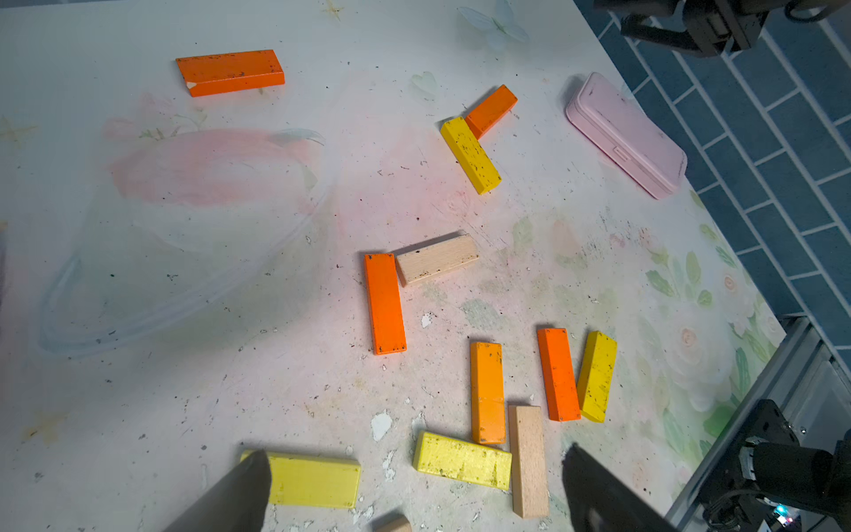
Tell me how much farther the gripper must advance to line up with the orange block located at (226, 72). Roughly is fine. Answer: 11 in
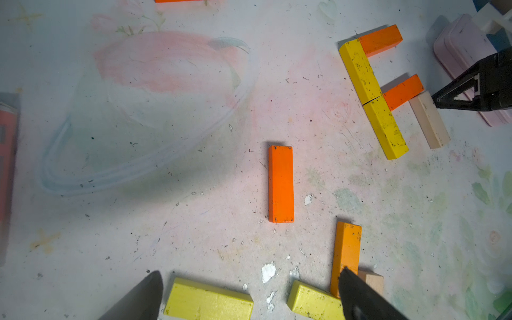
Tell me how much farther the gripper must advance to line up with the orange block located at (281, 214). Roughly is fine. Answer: 4 in
